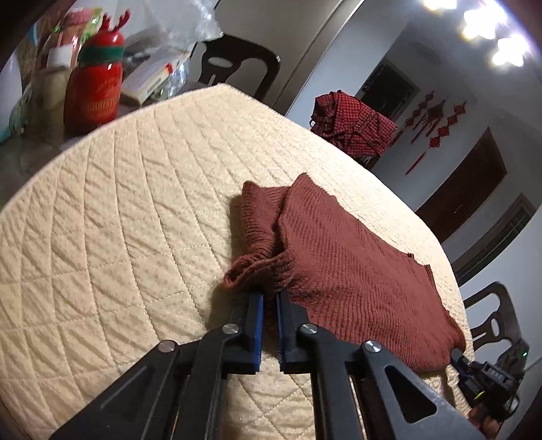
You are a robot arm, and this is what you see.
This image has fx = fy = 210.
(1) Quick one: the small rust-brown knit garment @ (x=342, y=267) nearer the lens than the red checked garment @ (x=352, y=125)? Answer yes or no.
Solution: yes
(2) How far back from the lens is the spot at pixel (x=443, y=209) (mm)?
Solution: 1867
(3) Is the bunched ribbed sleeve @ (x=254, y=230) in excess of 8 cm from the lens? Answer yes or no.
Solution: yes
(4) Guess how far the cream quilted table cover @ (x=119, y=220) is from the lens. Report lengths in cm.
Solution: 12.1
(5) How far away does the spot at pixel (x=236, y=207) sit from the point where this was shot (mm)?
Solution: 187
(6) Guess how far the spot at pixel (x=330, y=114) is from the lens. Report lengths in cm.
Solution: 88.1
